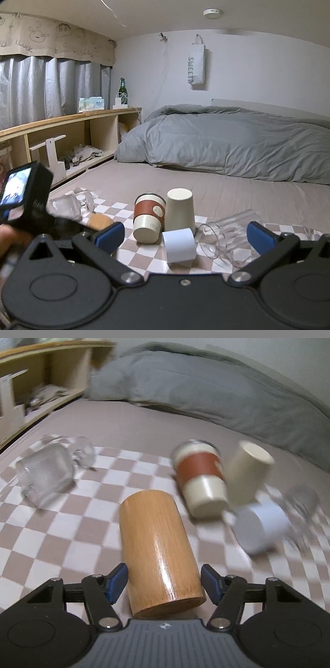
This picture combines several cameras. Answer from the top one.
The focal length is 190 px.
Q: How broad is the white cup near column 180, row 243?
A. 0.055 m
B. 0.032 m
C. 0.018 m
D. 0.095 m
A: A. 0.055 m
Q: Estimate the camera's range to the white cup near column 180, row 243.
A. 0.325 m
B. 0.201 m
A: A. 0.325 m
